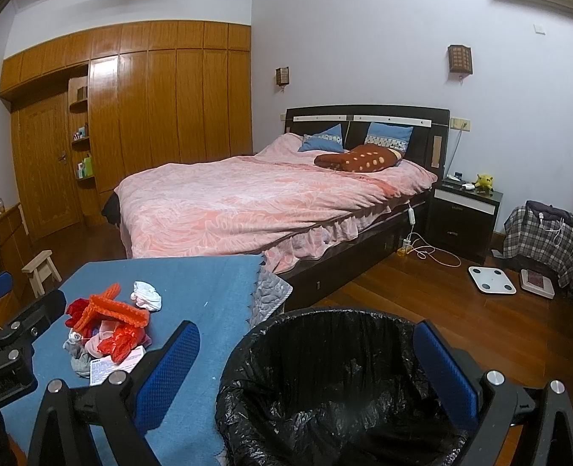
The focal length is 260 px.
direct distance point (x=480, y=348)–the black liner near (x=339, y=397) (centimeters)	85.6
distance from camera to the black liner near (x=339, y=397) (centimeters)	39.1
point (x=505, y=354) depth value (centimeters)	72.0
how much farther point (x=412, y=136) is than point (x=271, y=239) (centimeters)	84.9
